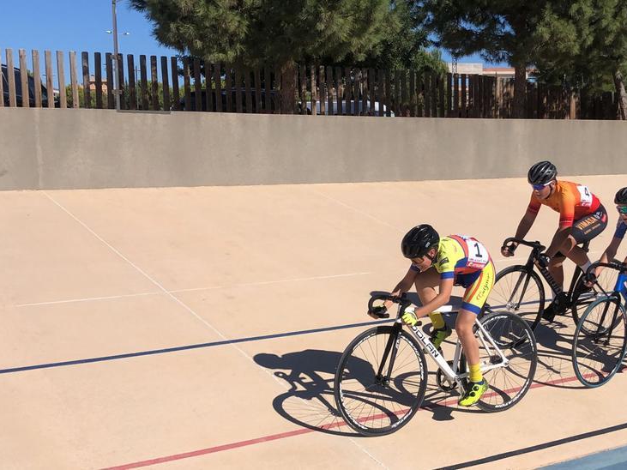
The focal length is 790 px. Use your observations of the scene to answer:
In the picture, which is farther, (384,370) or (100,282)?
(100,282)

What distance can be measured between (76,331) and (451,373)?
3.06 meters

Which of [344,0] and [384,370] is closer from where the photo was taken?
[384,370]

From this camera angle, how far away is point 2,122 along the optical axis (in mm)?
10418

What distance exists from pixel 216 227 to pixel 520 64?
8.26 meters

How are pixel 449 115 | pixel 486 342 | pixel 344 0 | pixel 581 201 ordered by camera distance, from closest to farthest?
pixel 486 342
pixel 581 201
pixel 344 0
pixel 449 115

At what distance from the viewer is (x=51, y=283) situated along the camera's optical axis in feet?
24.8

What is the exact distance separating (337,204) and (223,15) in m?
3.49

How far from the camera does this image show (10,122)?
1046 centimetres

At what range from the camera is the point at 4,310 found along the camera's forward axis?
6.86 meters

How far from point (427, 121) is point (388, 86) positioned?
5.02 ft

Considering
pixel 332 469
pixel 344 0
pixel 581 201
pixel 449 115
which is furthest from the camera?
pixel 449 115

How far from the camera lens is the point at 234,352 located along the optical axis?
20.2 feet

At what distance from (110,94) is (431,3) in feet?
22.6

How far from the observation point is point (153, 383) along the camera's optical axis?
18.3 ft

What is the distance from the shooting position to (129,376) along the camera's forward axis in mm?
5676

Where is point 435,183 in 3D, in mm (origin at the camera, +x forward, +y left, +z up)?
(13364, -2077, 886)

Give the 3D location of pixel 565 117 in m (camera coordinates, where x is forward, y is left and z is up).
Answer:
(18.18, -5.94, 2.77)

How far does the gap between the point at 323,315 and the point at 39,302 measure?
243cm

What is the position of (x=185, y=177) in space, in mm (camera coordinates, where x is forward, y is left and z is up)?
(11494, 1800, 811)

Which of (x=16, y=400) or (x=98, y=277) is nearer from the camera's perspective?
(x=16, y=400)

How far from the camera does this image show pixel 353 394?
540 centimetres

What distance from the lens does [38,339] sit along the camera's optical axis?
628 cm
